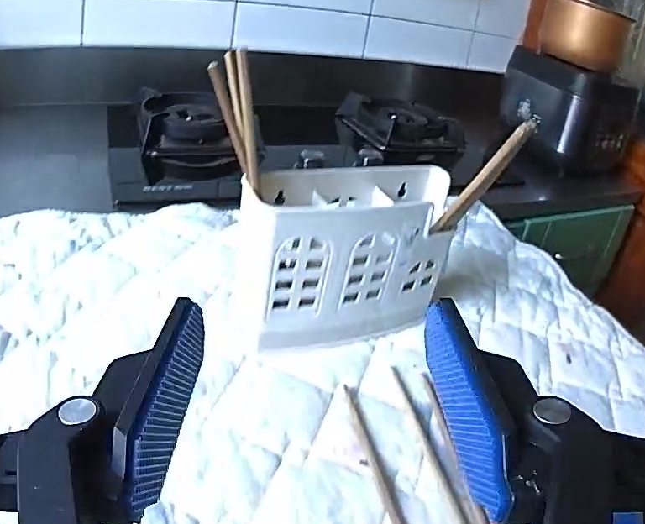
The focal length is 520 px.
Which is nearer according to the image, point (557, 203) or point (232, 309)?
point (232, 309)

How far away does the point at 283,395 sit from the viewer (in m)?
0.407

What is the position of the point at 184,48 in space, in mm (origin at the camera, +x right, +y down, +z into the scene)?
(-292, -442, 994)

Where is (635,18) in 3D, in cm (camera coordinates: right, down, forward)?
(82.4, -59.6, 105.7)

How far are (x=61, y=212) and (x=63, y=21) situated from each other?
572 mm

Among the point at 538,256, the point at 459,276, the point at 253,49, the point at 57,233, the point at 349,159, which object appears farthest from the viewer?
the point at 253,49

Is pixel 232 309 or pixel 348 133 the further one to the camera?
pixel 348 133

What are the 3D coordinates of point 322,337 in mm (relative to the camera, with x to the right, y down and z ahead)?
(0, 68, 459)

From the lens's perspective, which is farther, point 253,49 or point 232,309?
point 253,49

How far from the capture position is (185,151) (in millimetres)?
803

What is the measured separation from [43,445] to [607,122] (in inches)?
45.79

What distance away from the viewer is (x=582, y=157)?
3.302 feet

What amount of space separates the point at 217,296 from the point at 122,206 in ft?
0.826

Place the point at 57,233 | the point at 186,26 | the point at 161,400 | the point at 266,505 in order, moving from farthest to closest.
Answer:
the point at 186,26 > the point at 57,233 > the point at 266,505 > the point at 161,400

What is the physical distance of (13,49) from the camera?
0.842 m

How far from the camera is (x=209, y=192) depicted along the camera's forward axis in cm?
72.0

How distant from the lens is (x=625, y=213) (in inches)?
41.83

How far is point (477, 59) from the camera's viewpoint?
4.330 ft

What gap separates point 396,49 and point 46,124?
2.774 ft

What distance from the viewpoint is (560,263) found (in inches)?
40.51

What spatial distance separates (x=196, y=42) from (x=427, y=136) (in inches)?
21.01

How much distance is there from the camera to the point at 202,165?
79.4 cm

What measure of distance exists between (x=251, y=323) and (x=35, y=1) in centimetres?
86.1
